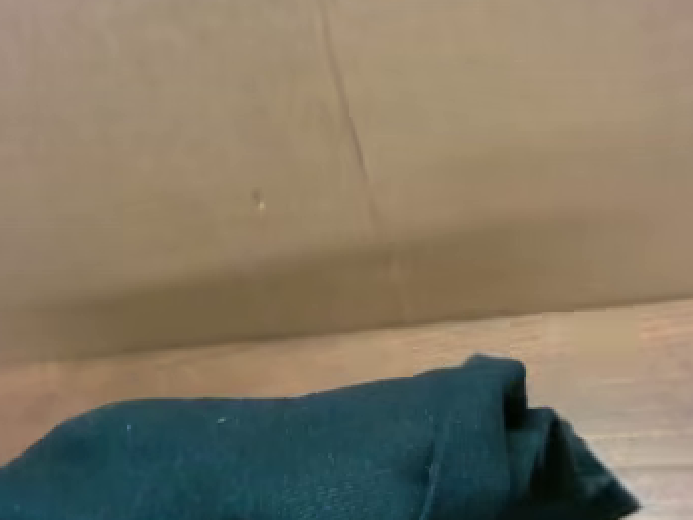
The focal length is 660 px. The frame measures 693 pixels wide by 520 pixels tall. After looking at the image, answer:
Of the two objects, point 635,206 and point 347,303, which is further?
point 347,303

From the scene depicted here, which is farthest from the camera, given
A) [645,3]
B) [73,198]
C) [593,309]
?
[593,309]

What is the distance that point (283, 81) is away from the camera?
499mm

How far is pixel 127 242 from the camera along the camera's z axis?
2.113 ft

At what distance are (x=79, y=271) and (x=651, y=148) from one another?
1.813 feet

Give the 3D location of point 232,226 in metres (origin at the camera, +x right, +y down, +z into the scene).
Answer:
(-0.105, -0.030, 0.617)

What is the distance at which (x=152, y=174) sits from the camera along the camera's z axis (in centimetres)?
57.7

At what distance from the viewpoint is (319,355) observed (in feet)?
2.35

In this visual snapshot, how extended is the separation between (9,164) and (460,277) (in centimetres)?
42.2

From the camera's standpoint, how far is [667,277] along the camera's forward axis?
24.47 inches

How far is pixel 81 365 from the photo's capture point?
0.81 meters

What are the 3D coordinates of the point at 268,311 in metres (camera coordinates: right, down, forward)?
(-0.083, 0.056, 0.709)

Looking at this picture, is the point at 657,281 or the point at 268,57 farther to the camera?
the point at 657,281

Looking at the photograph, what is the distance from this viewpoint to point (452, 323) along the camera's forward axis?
0.69 m

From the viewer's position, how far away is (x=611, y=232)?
0.58 meters

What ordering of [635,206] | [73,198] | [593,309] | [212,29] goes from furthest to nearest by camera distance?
[593,309], [73,198], [635,206], [212,29]

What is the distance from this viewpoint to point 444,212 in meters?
0.58

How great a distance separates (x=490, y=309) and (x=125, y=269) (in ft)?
1.24

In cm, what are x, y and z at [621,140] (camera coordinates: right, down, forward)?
(21.8, -9.5, 51.1)

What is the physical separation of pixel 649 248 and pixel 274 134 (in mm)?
357

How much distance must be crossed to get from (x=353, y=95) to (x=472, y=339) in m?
0.30

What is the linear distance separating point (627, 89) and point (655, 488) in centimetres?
32.7
